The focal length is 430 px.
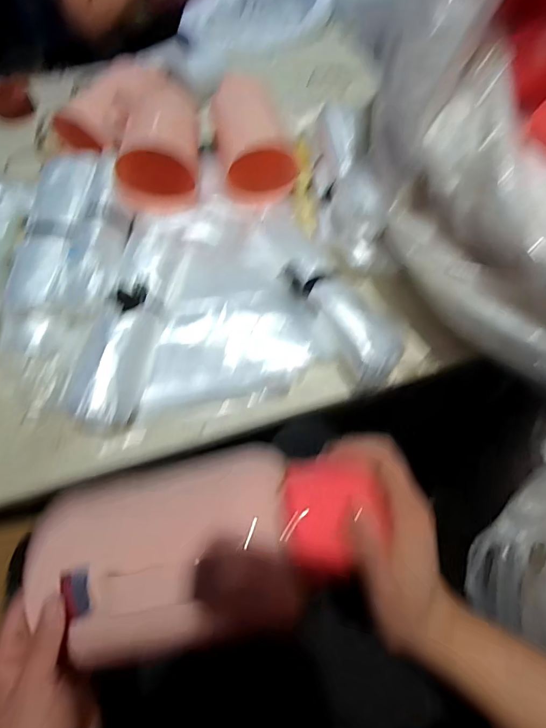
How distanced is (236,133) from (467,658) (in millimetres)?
746

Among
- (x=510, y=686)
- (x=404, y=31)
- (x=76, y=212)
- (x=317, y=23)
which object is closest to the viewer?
(x=510, y=686)

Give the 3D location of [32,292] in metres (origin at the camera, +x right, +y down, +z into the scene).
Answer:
(-0.329, -0.101, 0.575)

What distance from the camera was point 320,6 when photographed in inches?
37.32

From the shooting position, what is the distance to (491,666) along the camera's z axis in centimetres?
31.2

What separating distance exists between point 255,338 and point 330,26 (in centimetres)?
88.0

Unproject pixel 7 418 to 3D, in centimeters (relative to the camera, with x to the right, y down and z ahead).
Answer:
(-35.9, 6.9, 58.7)

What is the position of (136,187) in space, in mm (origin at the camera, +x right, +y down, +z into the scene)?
(-214, -278, 641)

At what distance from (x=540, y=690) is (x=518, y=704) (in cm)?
1.7

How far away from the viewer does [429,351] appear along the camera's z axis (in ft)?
2.06

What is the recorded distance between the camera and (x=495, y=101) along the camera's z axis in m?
0.46

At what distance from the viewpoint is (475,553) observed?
1.684 feet

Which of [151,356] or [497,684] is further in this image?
[151,356]

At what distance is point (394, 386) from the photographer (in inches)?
24.32

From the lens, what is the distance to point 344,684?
17.97 inches

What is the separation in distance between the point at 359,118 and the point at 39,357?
0.61 meters

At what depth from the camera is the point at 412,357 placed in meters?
0.62

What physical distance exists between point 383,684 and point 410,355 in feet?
1.23

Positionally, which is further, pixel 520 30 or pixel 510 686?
pixel 520 30

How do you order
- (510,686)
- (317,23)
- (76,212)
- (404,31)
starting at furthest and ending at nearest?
(317,23), (76,212), (404,31), (510,686)

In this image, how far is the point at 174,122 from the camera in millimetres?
675

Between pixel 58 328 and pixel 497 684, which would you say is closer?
pixel 497 684

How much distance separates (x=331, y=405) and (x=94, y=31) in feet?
3.12
